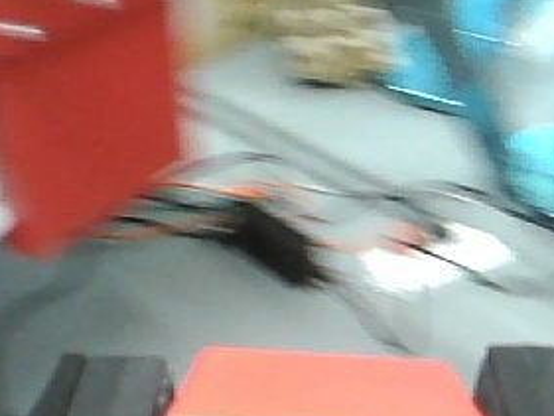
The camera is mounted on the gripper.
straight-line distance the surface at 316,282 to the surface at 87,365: 4.1 feet
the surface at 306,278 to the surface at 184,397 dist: 4.0 feet
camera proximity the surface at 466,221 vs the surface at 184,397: the surface at 184,397
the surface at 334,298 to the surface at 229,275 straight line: 0.5 feet
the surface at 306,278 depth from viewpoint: 4.3 feet
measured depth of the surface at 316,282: 4.4 feet
